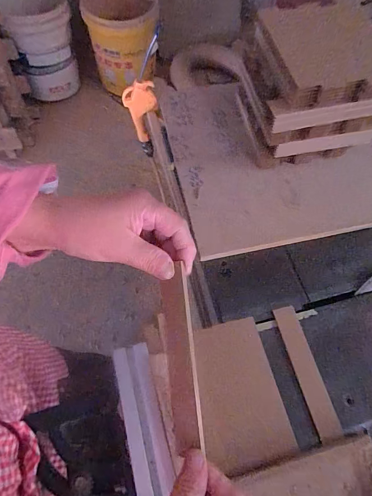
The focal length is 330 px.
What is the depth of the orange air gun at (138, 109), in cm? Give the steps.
Edges: (136, 80), (150, 156)
Actual span ≈ 14.5 cm
Span in pixels = √((150 - 136)² + (156 - 80)²) = 77 px
Depth = focal length · actual span / span in pixels = 330 · 14.5 / 77 = 62.1 cm
